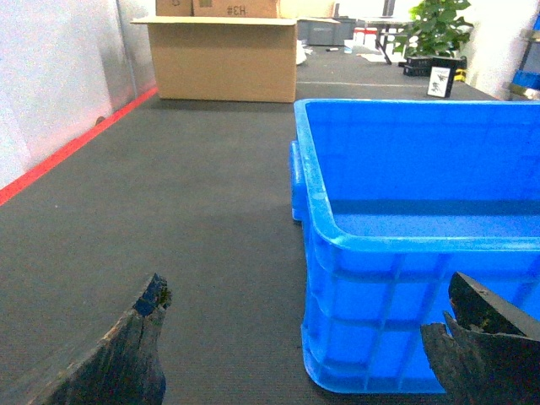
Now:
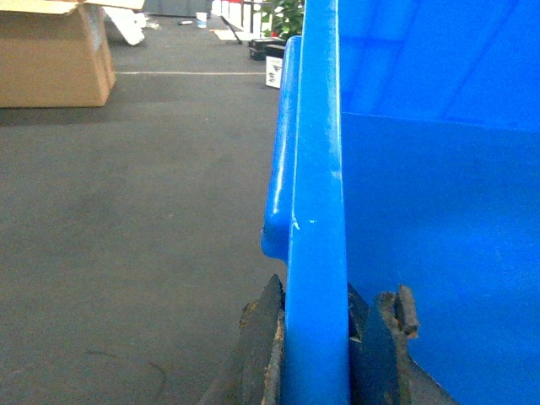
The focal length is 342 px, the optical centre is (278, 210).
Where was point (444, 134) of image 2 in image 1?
out of view
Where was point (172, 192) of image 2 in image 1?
hidden
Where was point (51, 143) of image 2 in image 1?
[265, 123]
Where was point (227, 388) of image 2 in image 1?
on the gripper
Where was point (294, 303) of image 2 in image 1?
moved
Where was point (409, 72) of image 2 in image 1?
out of view
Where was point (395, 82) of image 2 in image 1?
out of view
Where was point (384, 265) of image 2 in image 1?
out of view
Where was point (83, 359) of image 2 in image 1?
hidden
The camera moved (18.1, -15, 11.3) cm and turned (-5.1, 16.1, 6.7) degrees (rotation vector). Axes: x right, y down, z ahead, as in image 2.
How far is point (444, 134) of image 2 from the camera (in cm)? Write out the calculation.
Match in image 1: out of view, so can't triangulate
Depth ≈ 31.4 cm
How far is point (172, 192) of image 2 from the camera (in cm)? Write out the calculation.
Match in image 1: hidden, so can't triangulate
Depth ≈ 64.7 cm
